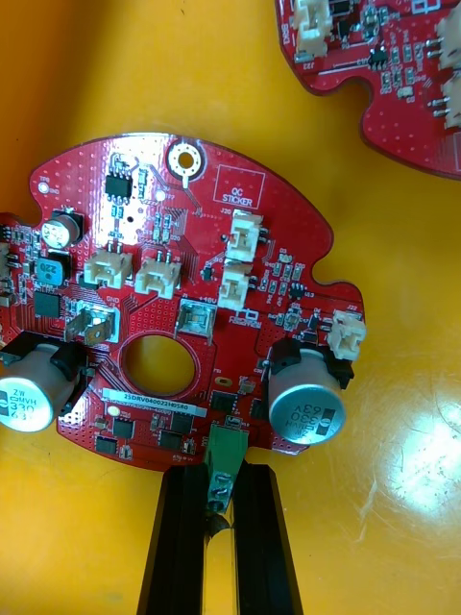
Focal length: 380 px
Input: Determine whether the round red circuit board at (192, 289) is positioned at a distance of less than 4 cm from the camera. Write 1 for yes and 0 for no.
Output: 0
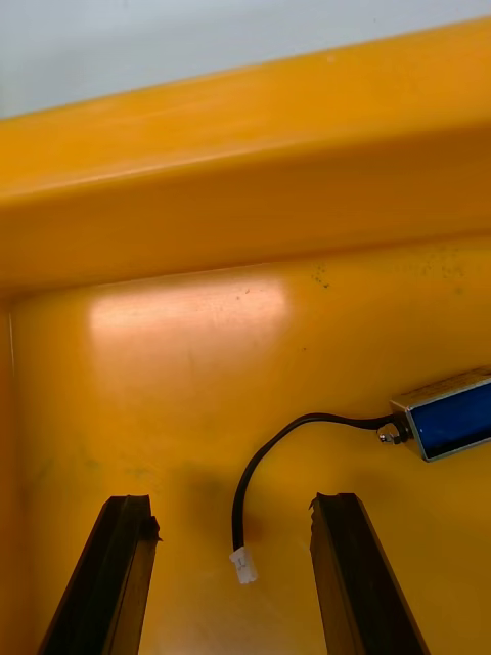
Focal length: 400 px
Input: Determine whether the surface at (41, 399) is positioned at a distance of less than 8 cm from the camera. Write 1 for yes and 0 for no.
Output: 0
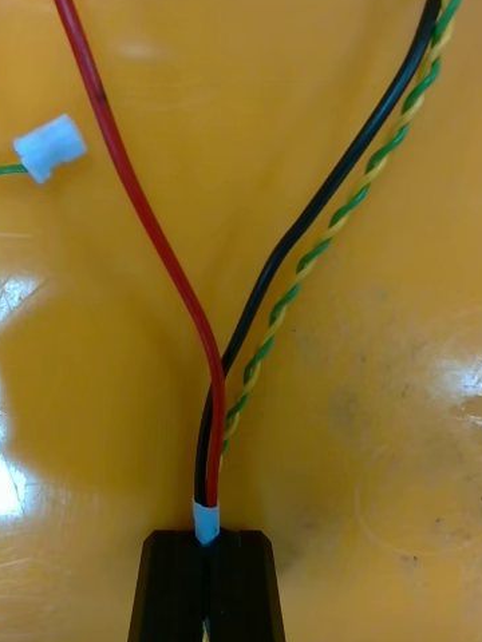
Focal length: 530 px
Input: Determine whether the surface at (181, 157) is positioned at a distance of less than 10 cm from the camera. Write 1 for yes and 0 for no.
Output: 1
